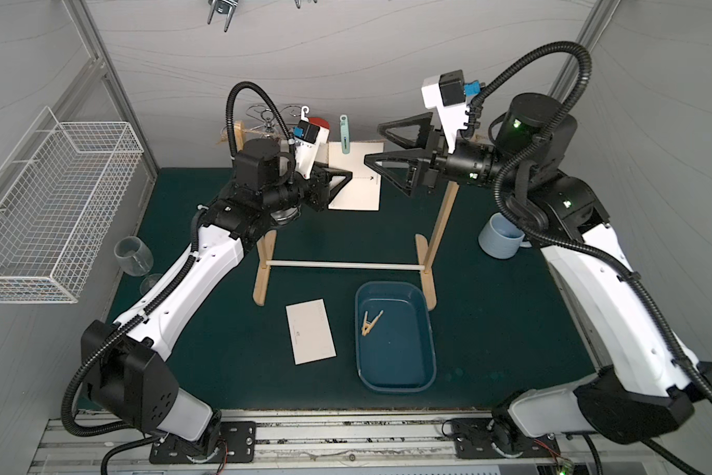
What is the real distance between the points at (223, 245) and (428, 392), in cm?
53.6
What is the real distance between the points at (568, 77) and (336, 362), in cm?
93.6
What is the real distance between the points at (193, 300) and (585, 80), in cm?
48.4
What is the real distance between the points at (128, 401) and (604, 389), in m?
0.55
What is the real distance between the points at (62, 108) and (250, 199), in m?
0.52
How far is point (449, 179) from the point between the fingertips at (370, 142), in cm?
11.9
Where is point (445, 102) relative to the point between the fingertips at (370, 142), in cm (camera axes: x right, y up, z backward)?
7.8, 3.3, 8.6
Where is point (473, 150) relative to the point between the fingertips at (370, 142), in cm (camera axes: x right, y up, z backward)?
12.4, -1.9, 5.3
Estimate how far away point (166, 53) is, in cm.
94.6
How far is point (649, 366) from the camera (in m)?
0.39
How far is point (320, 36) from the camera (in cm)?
92.0
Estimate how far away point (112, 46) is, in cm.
93.8
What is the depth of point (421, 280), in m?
0.98
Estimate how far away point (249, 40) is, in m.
0.92
